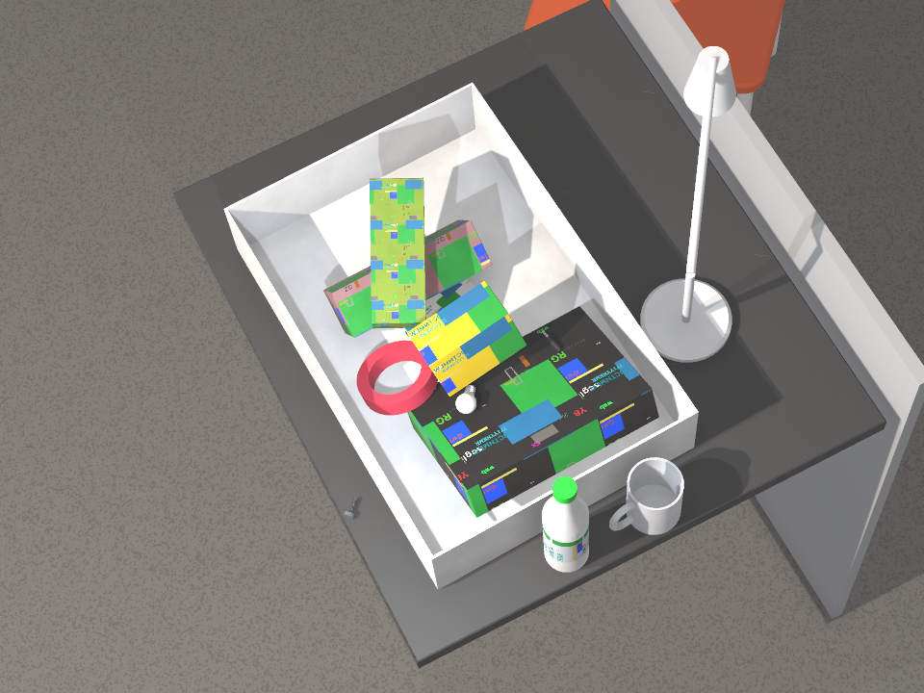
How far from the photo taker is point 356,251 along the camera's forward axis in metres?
2.799

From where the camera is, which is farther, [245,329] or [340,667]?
[340,667]

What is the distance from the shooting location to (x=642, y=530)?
258.5cm

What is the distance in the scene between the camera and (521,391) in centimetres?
259.4

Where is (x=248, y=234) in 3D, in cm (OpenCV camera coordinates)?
(-30.7, -16.1, 278.8)

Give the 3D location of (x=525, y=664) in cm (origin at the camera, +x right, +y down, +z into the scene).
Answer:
(11.2, 56.5, 344.1)

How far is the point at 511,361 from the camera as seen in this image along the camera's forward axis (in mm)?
2637

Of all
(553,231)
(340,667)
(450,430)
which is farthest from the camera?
(340,667)

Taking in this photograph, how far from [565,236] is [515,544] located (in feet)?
1.442

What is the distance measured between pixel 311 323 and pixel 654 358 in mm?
500

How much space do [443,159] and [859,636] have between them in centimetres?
121.7

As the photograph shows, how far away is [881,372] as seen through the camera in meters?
2.653

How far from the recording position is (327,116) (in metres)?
3.963

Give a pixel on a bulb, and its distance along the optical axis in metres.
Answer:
(467, 400), 2.569 metres

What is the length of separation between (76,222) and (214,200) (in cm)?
111.4

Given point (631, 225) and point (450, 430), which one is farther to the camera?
point (631, 225)

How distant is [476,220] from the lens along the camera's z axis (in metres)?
2.809

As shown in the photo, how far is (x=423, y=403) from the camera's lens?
2.621 metres

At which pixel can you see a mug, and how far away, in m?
(652, 498), 2.607 m
